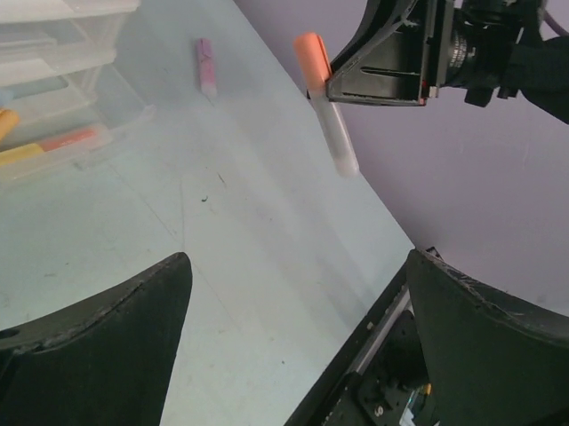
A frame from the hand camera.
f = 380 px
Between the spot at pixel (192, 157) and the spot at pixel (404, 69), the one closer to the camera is the spot at pixel (404, 69).
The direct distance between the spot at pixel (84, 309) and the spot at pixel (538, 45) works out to 37.7 cm.
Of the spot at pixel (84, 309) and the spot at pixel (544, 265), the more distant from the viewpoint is the spot at pixel (544, 265).
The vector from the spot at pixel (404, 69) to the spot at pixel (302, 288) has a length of 29.9 cm.
